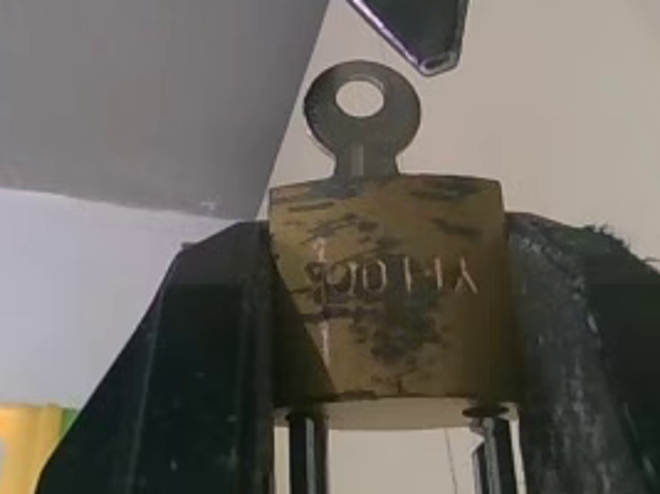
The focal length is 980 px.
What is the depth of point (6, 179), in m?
0.85
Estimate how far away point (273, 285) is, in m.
0.09
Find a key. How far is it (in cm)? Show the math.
Position in the image: (362, 124)
Endpoints: (311, 126), (421, 111)
Size in pixels = √((421 - 311)² + (126 - 111)²) = 111 px
Physical size ≈ 1.3 cm
Distance from the camera = focal length × physical size / size in pixels = 980 × 1.3 / 111 = 11.5 cm
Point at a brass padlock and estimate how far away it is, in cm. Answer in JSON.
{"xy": [386, 285], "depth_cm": 9.1}
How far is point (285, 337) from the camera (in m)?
0.09
